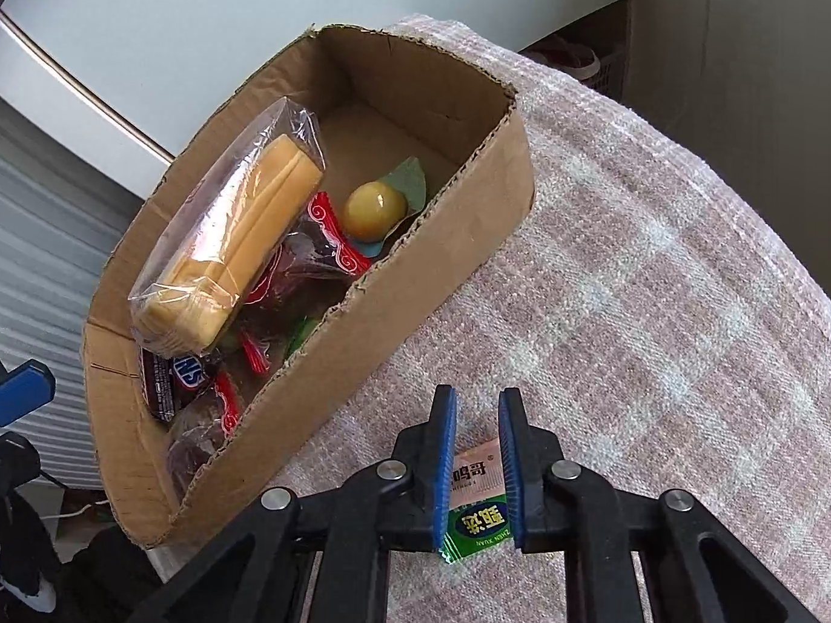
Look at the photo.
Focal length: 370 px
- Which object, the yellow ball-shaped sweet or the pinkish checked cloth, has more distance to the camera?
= yellow ball-shaped sweet
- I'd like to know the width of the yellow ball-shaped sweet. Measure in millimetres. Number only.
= 28
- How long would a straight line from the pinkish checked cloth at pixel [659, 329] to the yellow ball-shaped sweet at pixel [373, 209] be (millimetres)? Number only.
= 128
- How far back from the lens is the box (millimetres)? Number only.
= 178
